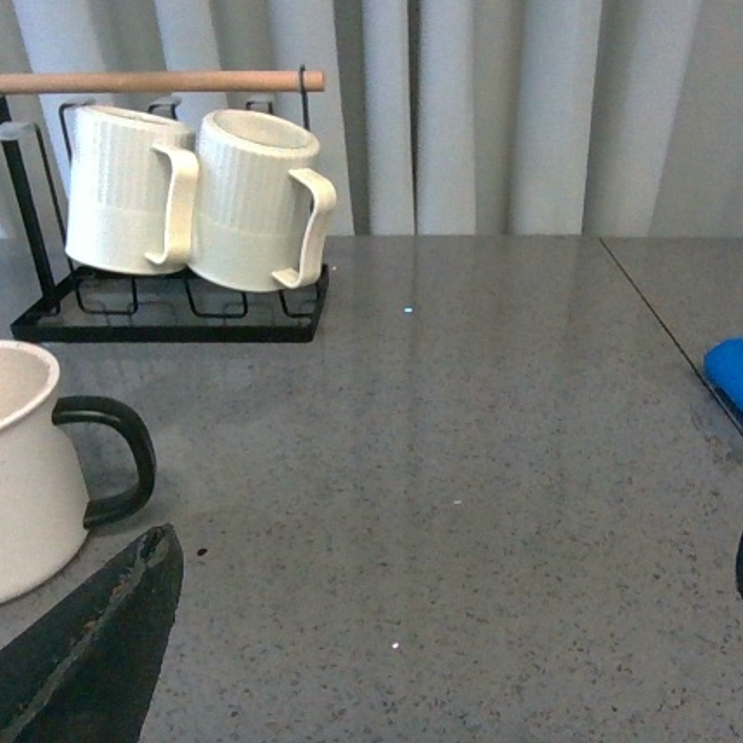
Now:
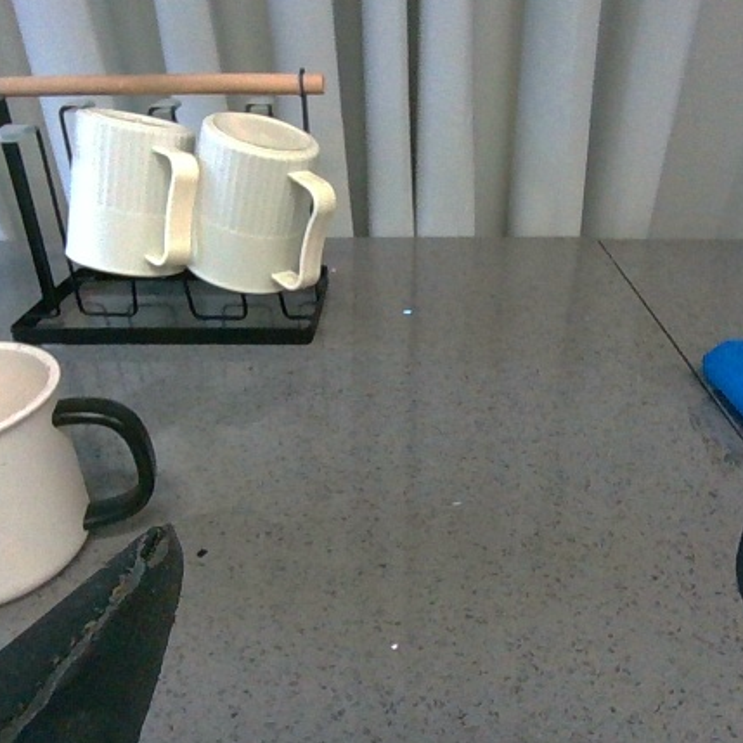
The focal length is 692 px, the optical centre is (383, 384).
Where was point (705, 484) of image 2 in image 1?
[707, 482]
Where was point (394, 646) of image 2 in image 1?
[394, 645]
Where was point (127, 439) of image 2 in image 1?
[127, 437]
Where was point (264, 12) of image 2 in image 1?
[264, 10]
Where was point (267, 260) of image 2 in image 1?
[268, 258]
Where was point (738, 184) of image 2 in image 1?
[740, 182]
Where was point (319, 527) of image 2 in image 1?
[320, 526]
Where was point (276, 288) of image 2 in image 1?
[276, 286]
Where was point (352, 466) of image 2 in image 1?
[353, 465]
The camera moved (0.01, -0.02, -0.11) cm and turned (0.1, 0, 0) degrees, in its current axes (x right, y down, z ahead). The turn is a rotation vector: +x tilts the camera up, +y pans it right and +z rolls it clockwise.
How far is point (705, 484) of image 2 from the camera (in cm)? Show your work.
In image 1: (707, 482)
Lens distortion: small
Without the rotation = (707, 482) rotated by (-0.1, 0, 0) degrees = (707, 483)
Disparity in x = 707 - 705 = 2 px, too small to triangulate
Depth ≈ 36.1 cm
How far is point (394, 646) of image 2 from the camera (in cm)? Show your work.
In image 1: (394, 645)
Lens distortion: small
Without the rotation = (394, 645) rotated by (-0.1, 0, 0) degrees = (394, 646)
Disparity in x = 394 - 394 = 0 px, too small to triangulate
Depth ≈ 27.4 cm
